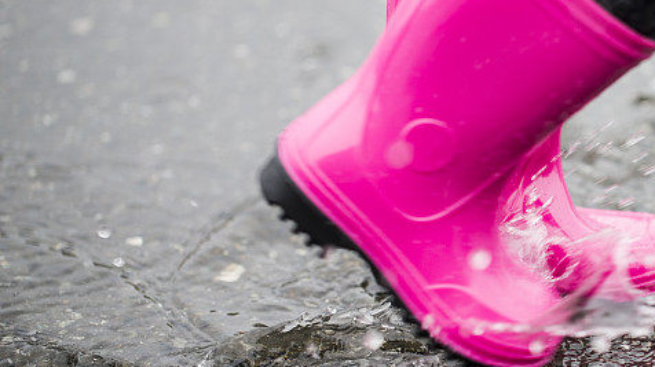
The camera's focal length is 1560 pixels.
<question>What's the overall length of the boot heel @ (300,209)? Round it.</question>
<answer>around 3 inches</answer>
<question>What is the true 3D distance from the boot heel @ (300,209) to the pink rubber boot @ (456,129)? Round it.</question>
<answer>around 4 inches</answer>
